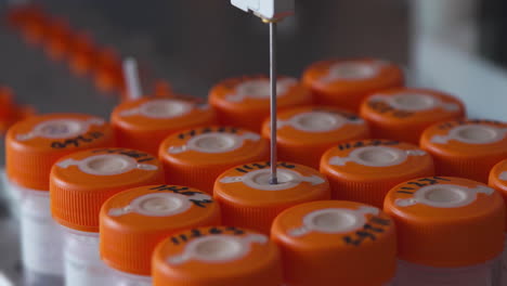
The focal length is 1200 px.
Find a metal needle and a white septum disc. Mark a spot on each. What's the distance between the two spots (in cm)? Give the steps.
Metal needle: pixel (272, 98), depth: about 33.9 cm
White septum disc: pixel (334, 220), depth: about 33.2 cm
Gap across the image: about 3.8 cm
Depth gap = 33.9 - 33.2 = 0.7 cm
Distance = sqrt(gap across the image^2 + depth gap^2) = sqrt(3.8^2 + 0.7^2) = 3.9 cm
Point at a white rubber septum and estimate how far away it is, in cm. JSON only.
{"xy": [265, 176], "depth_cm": 35.6}
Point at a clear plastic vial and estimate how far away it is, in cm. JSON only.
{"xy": [39, 237], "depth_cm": 38.9}
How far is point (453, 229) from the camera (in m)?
0.330
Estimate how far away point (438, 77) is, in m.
0.554
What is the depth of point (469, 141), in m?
0.379
